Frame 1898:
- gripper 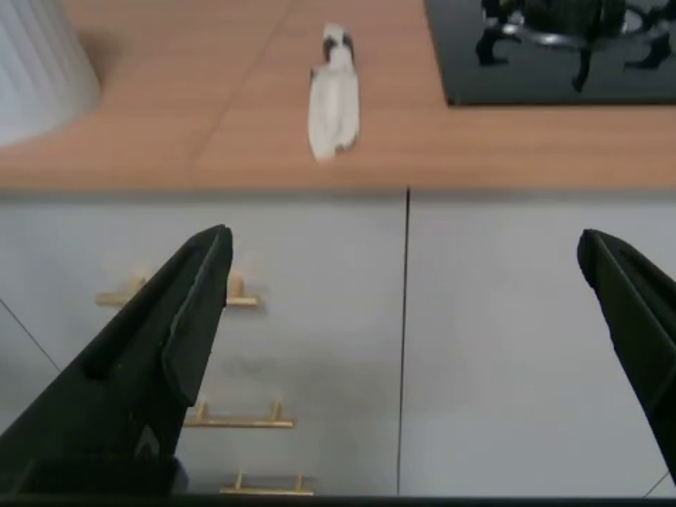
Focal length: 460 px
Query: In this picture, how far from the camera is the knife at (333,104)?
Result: approx. 372 mm
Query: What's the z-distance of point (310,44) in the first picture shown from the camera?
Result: approx. 508 mm
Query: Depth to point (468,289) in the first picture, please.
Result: approx. 410 mm
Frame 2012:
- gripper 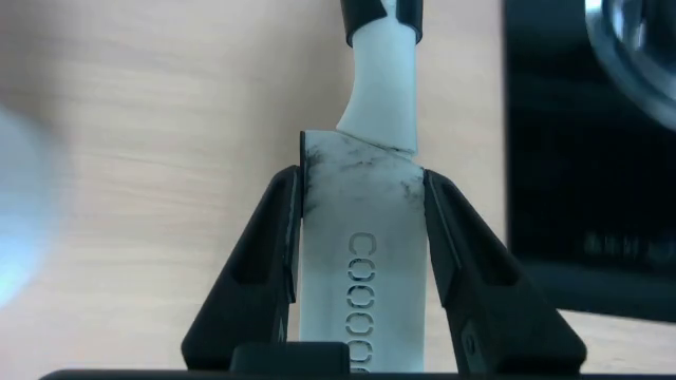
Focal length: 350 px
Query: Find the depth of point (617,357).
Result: approx. 248 mm
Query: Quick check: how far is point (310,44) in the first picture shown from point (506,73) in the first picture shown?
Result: approx. 218 mm
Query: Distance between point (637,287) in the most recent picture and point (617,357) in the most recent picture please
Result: approx. 53 mm
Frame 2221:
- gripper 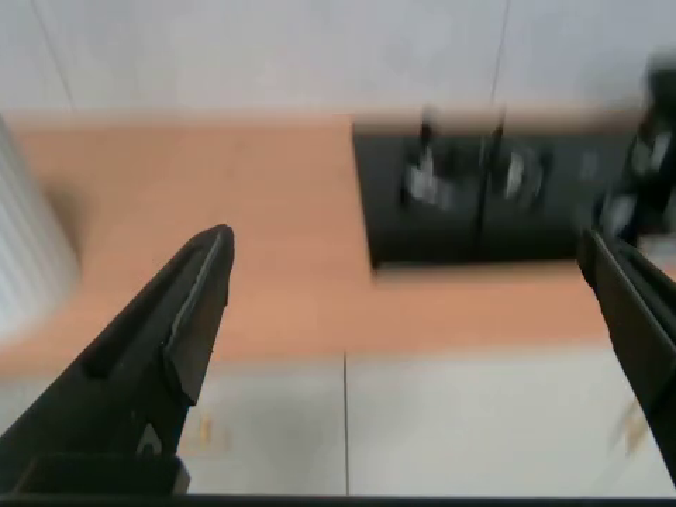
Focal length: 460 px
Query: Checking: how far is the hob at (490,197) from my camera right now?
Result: approx. 600 mm
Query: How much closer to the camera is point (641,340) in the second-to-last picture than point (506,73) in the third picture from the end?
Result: 162 mm
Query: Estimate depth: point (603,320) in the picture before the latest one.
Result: approx. 255 mm
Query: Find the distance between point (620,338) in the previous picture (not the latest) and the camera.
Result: approx. 252 mm
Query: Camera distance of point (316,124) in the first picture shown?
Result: approx. 355 mm
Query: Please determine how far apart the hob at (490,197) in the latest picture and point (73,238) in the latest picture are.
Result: approx. 516 mm
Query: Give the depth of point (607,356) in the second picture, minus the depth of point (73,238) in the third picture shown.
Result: -313 mm
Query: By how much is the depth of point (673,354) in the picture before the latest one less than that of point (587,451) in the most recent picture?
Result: 426 mm
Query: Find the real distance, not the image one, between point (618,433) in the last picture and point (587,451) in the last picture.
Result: approx. 69 mm
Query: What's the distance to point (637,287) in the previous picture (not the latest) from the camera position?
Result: approx. 255 mm
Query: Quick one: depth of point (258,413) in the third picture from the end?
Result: approx. 656 mm
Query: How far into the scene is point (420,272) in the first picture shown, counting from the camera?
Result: approx. 399 mm
